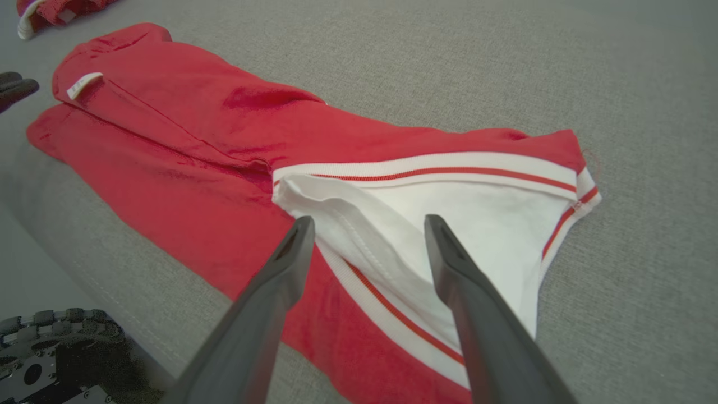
How much distance separates the camera from the point at (494, 89)?
Around 21.4cm.
I'd like the distance from the camera to the point at (518, 198).
The depth is 14.2cm.
Tell me which of the point at (490, 111) and the white cloth near (488, 213) sits nearer to the lens.
The white cloth near (488, 213) is closer to the camera.
Distance, the point at (518, 198) to the white cloth near (488, 213)?
roughly 1.6cm
If you stretched a string from the point at (490, 111) straight to the point at (657, 220), how long would it be?
Roughly 12.1cm in a straight line.
Estimate the camera's range to the point at (173, 283).
The point at (173, 283) sits about 17.1cm away.
What's the as-the-crow-flies distance from the point at (494, 89) to the point at (255, 215)?
That's roughly 19.9cm.
Straight-line distance, the point at (173, 283) to the point at (588, 193)?
24.9cm or so.
